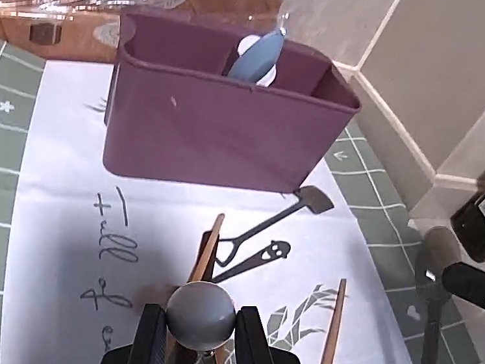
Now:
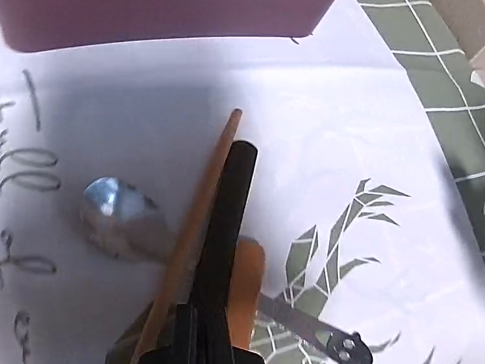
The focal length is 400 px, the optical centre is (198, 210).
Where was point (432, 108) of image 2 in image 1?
[373, 244]
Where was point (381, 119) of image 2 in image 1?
[334, 249]
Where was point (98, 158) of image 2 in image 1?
[163, 250]
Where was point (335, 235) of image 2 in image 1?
[298, 313]
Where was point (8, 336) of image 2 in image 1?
[97, 338]
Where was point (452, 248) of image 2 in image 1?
[379, 332]
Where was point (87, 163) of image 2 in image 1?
[157, 252]
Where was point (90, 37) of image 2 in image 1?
[160, 176]
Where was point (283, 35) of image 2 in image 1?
[276, 191]
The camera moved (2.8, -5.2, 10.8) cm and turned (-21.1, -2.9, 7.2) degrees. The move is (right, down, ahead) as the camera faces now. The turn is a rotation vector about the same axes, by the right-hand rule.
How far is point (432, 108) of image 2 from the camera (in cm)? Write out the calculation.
In image 1: (373, 244)
Lens distortion: too large to triangulate
Depth by eye ≈ 21.9 cm
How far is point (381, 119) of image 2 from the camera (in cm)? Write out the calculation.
In image 1: (334, 249)
Lens distortion: too large to triangulate
Depth by eye ≈ 20.5 cm
